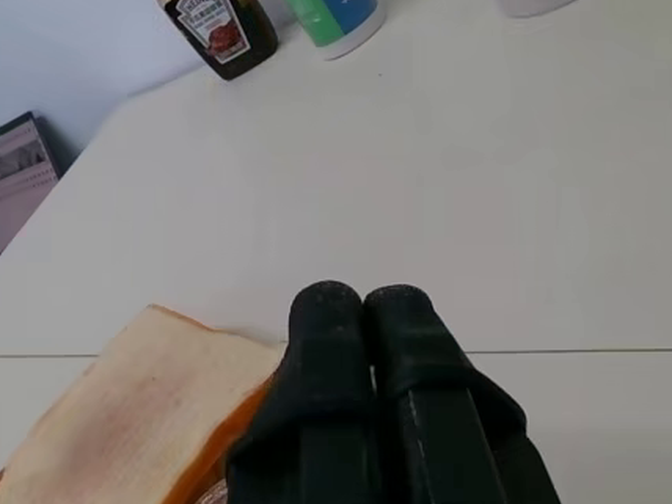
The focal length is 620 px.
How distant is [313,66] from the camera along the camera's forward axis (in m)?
0.51

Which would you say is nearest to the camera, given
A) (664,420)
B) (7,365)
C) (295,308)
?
(295,308)

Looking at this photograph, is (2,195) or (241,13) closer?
(241,13)

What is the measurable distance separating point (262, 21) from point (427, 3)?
0.17 meters

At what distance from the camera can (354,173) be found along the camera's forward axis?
366 mm

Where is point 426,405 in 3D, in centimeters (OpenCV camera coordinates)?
(1.0, 1.6, 6.7)

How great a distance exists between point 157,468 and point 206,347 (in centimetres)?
5.7

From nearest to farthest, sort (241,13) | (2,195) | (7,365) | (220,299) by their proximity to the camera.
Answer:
(220,299) < (7,365) < (241,13) < (2,195)

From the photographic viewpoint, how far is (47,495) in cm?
23.9

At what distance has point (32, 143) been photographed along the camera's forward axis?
0.92 metres

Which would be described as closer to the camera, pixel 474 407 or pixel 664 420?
pixel 474 407

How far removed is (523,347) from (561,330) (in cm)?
1.4

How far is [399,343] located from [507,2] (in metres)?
0.35

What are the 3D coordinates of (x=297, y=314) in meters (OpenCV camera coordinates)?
(-0.006, 0.009, 0.092)

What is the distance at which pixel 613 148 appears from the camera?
26.6cm

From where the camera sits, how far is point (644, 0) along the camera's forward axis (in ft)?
1.07

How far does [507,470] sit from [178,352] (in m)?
0.22

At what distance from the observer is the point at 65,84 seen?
833 millimetres

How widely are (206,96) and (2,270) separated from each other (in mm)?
282

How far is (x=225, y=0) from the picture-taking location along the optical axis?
1.816ft

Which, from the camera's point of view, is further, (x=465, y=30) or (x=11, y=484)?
(x=465, y=30)

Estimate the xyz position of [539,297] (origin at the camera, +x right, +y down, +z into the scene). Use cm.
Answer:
(7.5, 1.7, 23.3)

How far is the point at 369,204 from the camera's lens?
33.5 cm
